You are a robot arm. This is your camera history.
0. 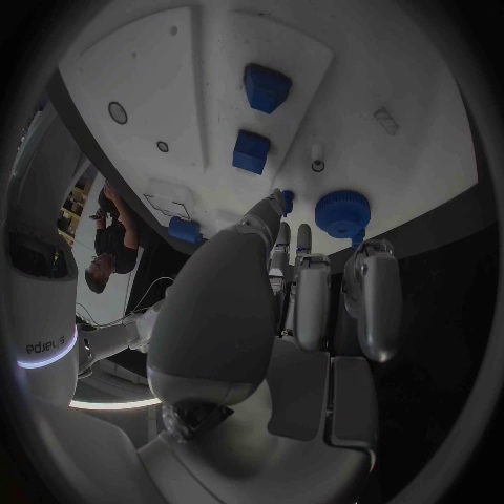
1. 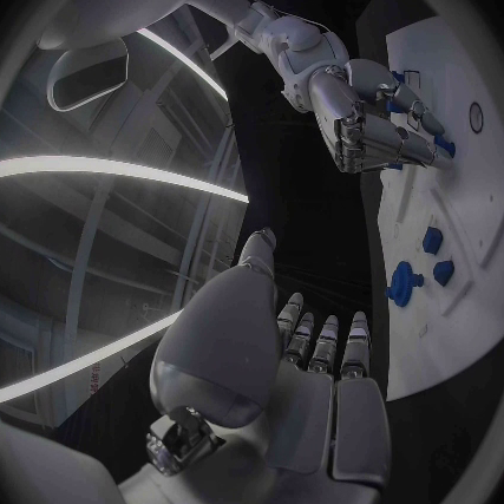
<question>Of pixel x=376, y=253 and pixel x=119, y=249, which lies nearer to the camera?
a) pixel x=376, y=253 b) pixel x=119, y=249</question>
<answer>a)</answer>
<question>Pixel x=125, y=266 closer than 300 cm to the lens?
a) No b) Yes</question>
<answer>b)</answer>
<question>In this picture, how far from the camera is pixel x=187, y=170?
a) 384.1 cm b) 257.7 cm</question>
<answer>b)</answer>
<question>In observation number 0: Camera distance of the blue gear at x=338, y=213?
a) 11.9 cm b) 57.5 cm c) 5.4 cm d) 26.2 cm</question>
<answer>a)</answer>
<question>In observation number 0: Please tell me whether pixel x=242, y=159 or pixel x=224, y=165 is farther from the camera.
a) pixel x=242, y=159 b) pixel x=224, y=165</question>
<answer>b)</answer>
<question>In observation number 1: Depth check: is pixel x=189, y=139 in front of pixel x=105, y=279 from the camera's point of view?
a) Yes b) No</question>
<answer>b)</answer>
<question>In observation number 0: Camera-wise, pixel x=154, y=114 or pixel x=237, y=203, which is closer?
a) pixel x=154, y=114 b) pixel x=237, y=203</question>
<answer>a)</answer>
